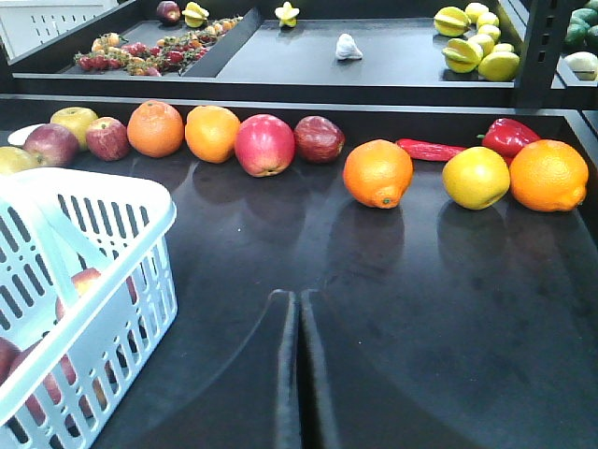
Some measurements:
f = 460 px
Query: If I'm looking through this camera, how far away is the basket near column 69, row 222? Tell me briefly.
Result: 0.492 m, roughly.
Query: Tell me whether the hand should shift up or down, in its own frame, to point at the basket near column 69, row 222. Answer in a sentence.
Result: You'd move down.
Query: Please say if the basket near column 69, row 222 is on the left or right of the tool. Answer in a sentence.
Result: Pretty sure it's left.
